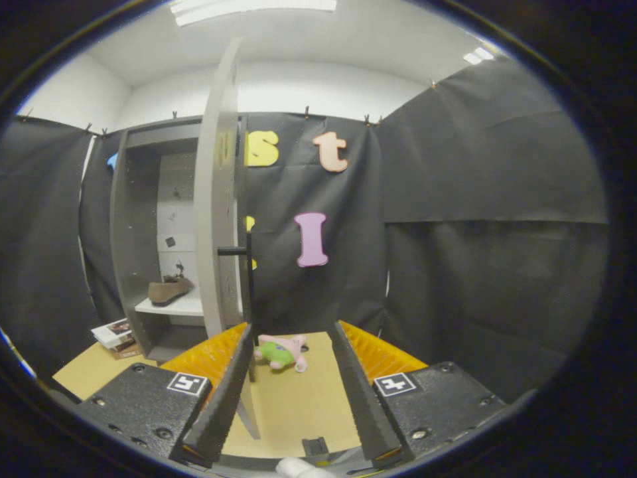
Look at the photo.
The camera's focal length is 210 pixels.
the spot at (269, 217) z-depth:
102.7 centimetres
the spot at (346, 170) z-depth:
110.7 centimetres
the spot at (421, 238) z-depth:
90.5 centimetres
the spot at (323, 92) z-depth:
112.8 centimetres
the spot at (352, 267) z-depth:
111.1 centimetres
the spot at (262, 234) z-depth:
101.8 centimetres
